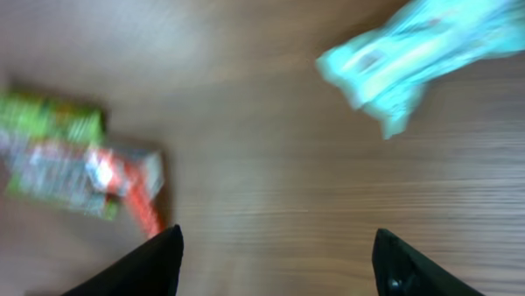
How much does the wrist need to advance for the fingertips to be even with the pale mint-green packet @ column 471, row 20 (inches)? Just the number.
4.4
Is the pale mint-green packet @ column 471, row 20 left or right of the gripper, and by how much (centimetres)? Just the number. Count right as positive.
11.6
